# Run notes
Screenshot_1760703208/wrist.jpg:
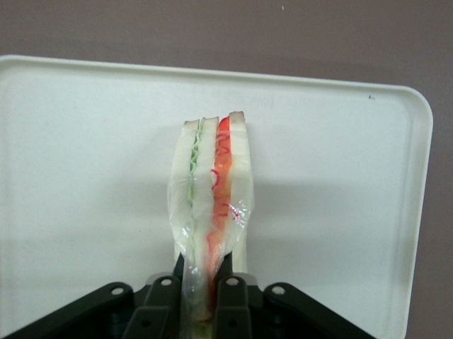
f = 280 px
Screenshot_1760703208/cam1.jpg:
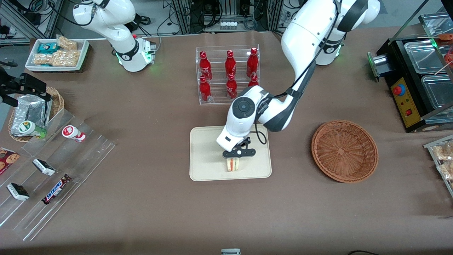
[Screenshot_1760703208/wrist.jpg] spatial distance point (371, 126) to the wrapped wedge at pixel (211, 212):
191 millimetres.
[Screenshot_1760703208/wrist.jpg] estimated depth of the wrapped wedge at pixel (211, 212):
137 millimetres.
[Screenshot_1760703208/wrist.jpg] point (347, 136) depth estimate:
249 millimetres.
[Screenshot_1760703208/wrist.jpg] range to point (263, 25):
231 millimetres.
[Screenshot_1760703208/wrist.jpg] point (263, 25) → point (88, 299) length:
230 millimetres.
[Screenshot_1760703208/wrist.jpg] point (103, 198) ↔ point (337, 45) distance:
242 millimetres.
